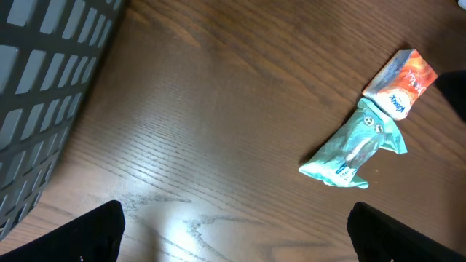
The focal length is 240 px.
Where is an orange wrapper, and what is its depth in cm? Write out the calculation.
Pixel: (406, 76)
Edge pixels: (381, 108), (421, 57)
Size in pixels = √((421 − 381)² + (108 − 57)²) = 65 px
Real size ≈ 7.3 cm
Distance = focal length × real size / size in pixels = 240 × 7.3 / 65 = 27.0 cm
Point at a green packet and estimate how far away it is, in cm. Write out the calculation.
Pixel: (369, 132)
Edge pixels: (330, 185), (390, 117)
Size in pixels = √((390 − 330)² + (185 − 117)²) = 91 px
Real size ≈ 11.2 cm
Distance = focal length × real size / size in pixels = 240 × 11.2 / 91 = 29.5 cm
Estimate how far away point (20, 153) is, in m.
0.183
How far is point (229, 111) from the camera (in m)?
0.293
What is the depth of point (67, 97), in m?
0.223
